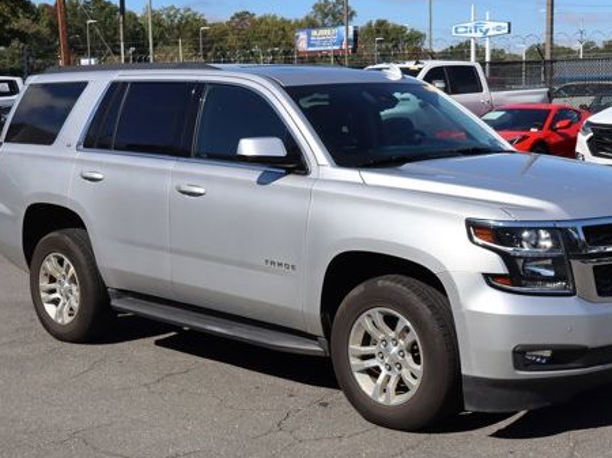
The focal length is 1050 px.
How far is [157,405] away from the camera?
590cm

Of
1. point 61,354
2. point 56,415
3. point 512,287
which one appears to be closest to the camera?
point 512,287

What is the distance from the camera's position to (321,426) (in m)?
5.46

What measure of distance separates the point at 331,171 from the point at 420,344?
1.11 meters

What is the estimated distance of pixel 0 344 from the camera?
7.38m

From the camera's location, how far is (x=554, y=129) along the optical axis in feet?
51.6

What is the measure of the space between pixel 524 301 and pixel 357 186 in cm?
113

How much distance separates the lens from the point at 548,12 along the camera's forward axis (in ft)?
100

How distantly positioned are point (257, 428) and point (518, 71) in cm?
2703

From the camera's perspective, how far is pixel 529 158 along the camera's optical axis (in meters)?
6.13

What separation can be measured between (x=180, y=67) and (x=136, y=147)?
58cm

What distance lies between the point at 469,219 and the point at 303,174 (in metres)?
1.15

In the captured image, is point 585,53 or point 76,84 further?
point 585,53

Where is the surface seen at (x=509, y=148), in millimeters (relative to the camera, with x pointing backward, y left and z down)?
(-6504, -1265, -500)

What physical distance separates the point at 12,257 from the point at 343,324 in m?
3.29

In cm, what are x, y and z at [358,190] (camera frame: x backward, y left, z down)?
(-542, -27, -20)

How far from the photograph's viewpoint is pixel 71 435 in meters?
5.41

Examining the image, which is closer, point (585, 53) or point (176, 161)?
point (176, 161)

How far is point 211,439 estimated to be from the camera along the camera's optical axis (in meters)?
5.29

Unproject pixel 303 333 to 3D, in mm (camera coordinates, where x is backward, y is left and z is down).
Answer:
(-5793, 11, 576)

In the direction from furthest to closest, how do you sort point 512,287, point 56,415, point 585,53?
point 585,53, point 56,415, point 512,287

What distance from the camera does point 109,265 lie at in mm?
6825
